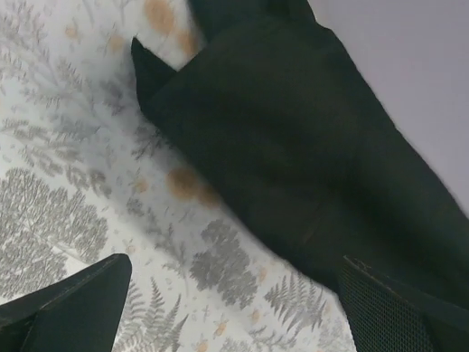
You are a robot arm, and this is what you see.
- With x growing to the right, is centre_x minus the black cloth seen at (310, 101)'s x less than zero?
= yes
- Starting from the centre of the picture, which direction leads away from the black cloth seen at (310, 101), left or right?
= left
